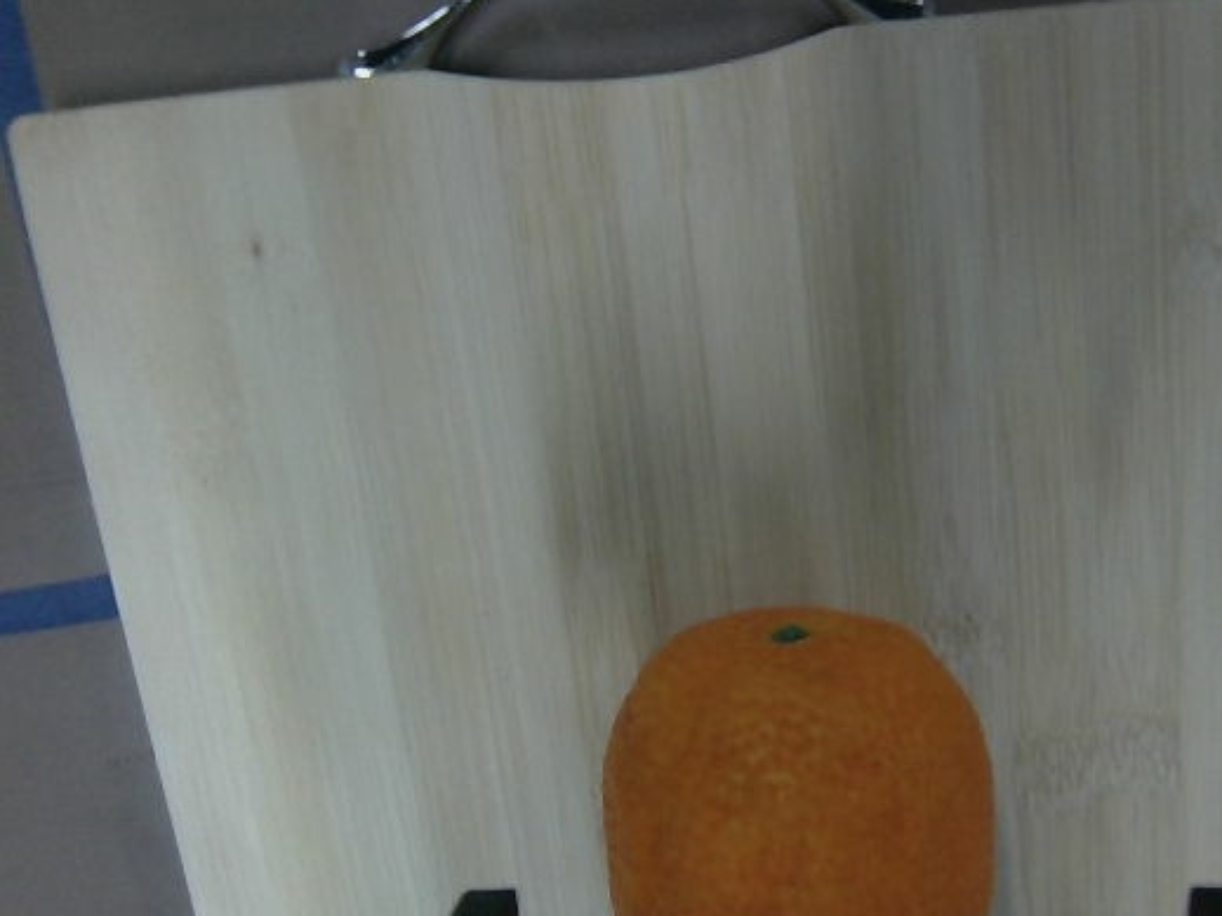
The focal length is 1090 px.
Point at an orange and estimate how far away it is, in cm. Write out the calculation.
Location: (797, 780)
Endpoints: (606, 825), (992, 825)
Size in the image = 992 − 606 = 386 px
True size ≈ 6.9 cm
Distance from the camera = focal length × true size ÷ size in the image = 1090 × 6.9 ÷ 386 = 19.5 cm
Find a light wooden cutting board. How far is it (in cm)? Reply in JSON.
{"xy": [474, 385], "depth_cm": 22.3}
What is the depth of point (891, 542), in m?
0.23
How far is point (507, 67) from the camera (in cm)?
21.7
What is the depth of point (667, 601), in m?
0.23
